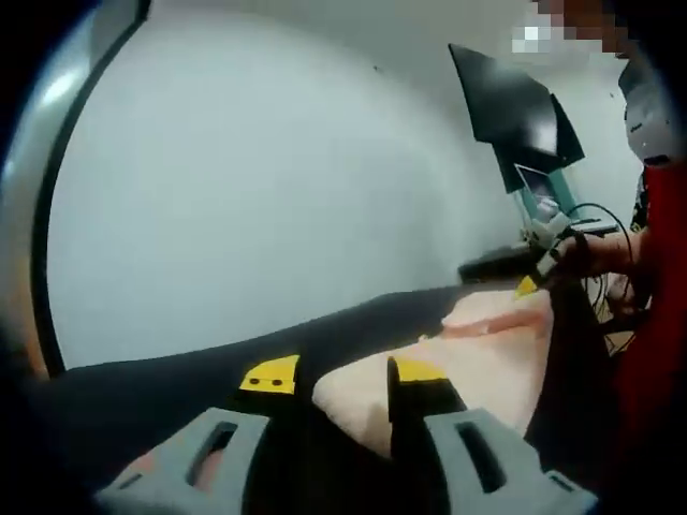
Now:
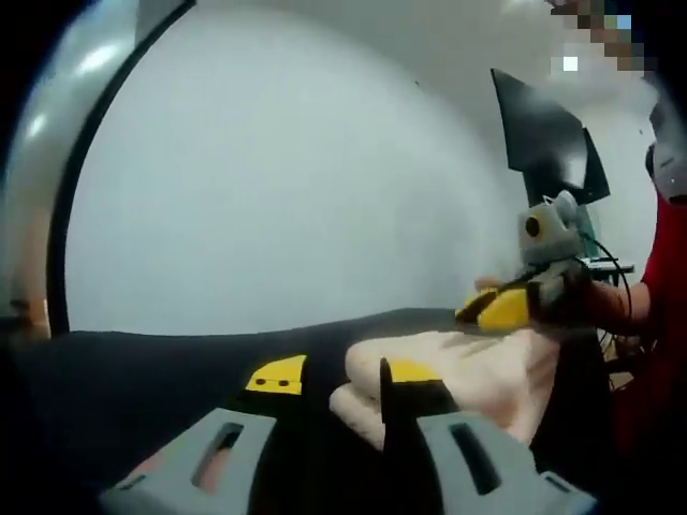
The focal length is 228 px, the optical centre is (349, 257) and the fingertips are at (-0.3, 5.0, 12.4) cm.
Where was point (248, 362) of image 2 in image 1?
[242, 363]
